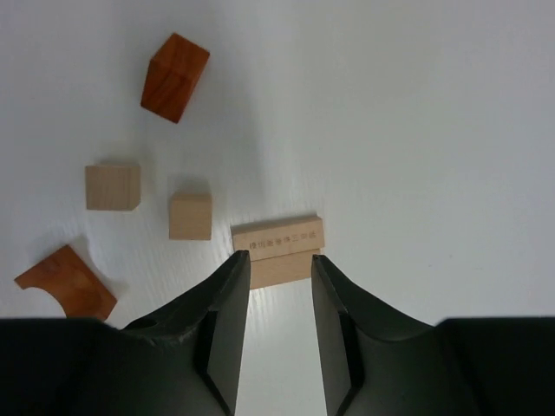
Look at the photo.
(1) right or left: gripper position relative to the tan block @ (291,236) in the photo?
Solution: Left.
(2) Seen from the wrist camera, is moving the tan block @ (291,236) toward the tan cube @ (113,185) a move to the right or to the left?
Solution: Left.
